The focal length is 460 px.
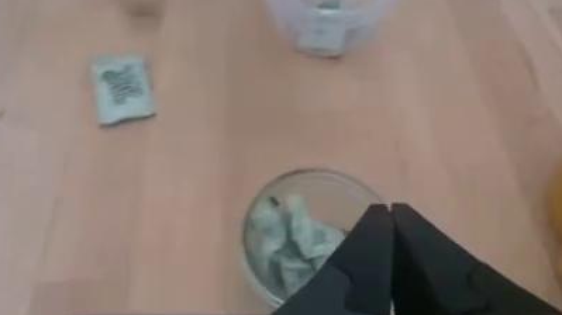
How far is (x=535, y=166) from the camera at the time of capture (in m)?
0.282

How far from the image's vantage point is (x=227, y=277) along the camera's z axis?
24.3 cm

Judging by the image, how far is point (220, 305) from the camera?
0.235m

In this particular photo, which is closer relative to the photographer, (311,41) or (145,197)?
(145,197)

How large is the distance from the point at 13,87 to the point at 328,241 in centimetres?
23.6

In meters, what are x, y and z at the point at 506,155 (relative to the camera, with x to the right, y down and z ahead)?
(0.150, -0.001, 0.287)

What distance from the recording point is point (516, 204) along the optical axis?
266mm

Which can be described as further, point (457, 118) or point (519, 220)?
point (457, 118)

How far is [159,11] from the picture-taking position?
1.190ft

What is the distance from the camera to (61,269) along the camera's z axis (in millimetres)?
248

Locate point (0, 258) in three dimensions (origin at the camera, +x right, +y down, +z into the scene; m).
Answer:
(-0.141, 0.051, 0.253)

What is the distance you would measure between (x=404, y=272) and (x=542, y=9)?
1.280ft

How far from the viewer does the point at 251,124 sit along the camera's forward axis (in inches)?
11.88

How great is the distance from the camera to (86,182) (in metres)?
0.278

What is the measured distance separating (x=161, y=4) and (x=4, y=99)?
12.7 centimetres

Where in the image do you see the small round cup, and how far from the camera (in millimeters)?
(299,236), 209 millimeters

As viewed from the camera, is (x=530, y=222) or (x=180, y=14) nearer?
(x=530, y=222)

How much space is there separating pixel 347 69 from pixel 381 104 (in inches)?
1.55
